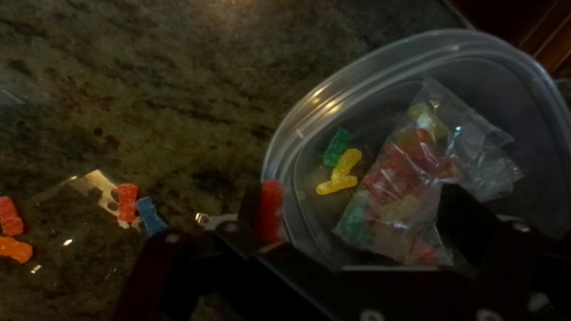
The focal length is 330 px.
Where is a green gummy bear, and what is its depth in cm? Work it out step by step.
Pixel: (336, 146)
Edges: (324, 165), (347, 131)
Size in the image = √((347 - 324)² + (165 - 131)²) = 41 px
Real size ≈ 2.9 cm
Depth = focal length · real size / size in the image = 330 · 2.9 / 41 = 23.3 cm
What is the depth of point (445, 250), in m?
0.221
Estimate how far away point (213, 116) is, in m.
0.233
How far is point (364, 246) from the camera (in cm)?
23.0
